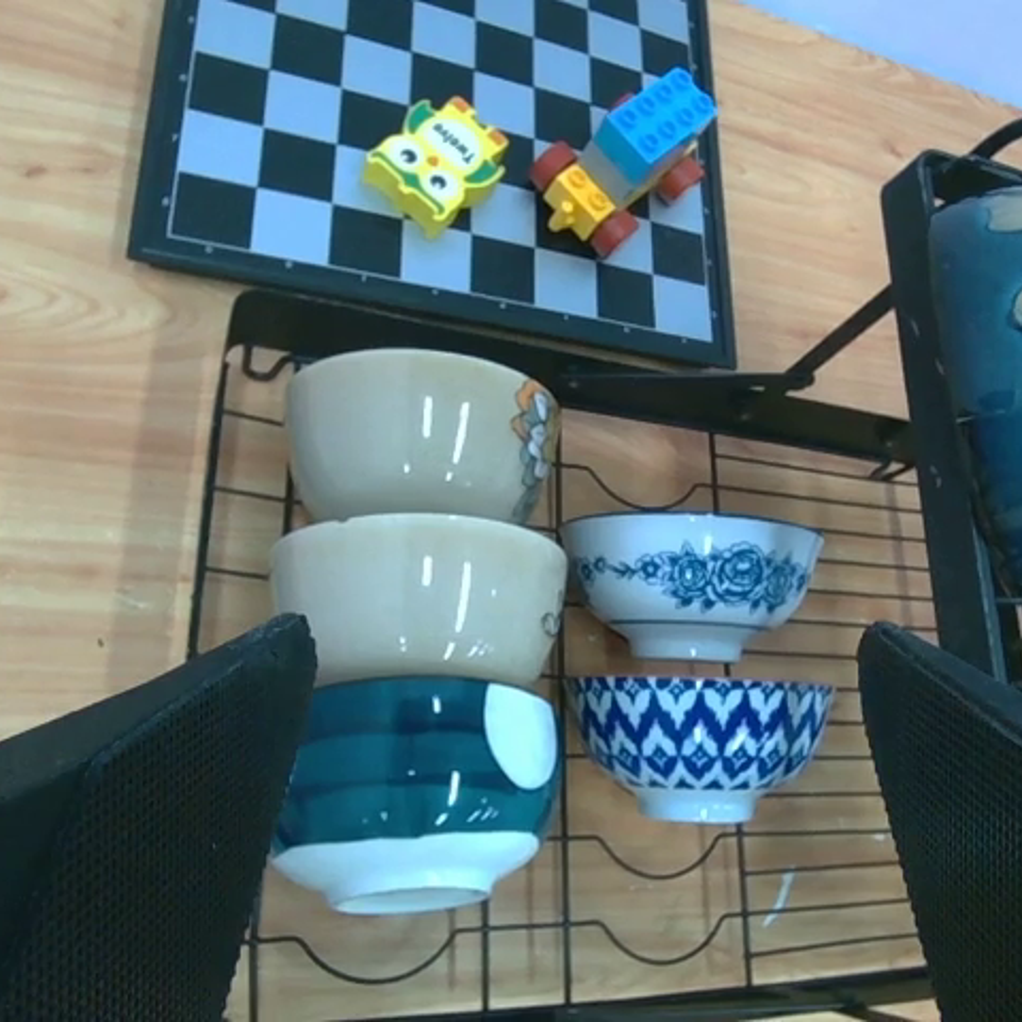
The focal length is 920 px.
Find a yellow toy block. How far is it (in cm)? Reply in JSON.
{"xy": [433, 169], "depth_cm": 46.1}
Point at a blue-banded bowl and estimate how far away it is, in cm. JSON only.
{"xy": [697, 739], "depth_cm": 35.1}
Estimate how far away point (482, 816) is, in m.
0.299
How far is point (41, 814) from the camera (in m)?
0.076
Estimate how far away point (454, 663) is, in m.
0.316
